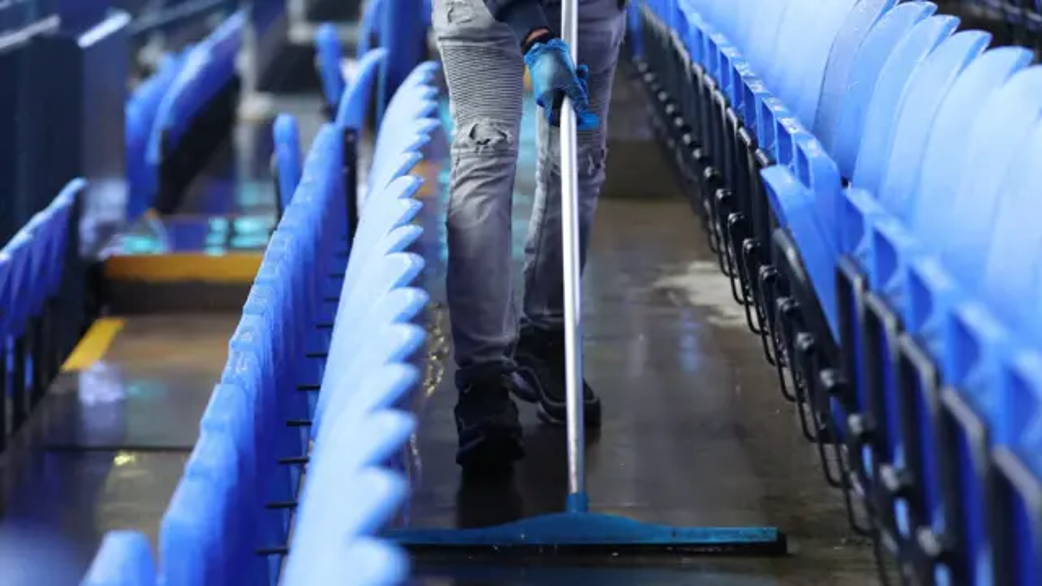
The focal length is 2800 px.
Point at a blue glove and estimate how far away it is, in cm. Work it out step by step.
Position in the image: (559, 83)
Edges: (536, 43), (586, 129)
Size in pixels = √((586 − 536)² + (129 − 43)²) = 99 px
Real size ≈ 14.7 cm
Distance = focal length × real size / size in pixels = 2800 × 14.7 / 99 = 415.8 cm
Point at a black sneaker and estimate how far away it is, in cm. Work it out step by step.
Position in the image: (551, 376)
Edges: (521, 329), (593, 427)
Size in pixels = √((593 − 521)² + (427 − 329)²) = 122 px
Real size ≈ 19.4 cm
Distance = focal length × real size / size in pixels = 2800 × 19.4 / 122 = 445.2 cm
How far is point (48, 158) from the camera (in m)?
5.946
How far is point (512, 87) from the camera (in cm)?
427.8
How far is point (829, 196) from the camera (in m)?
3.561
